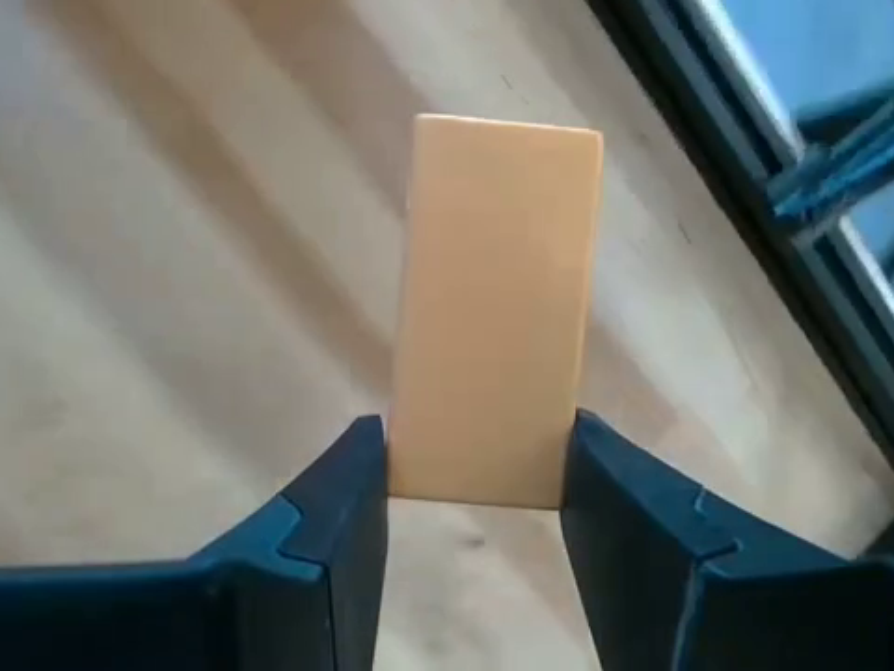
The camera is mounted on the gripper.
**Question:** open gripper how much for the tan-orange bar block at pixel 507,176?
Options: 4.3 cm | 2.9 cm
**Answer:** 2.9 cm

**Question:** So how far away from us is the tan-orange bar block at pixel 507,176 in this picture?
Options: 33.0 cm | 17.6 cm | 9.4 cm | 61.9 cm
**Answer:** 9.4 cm

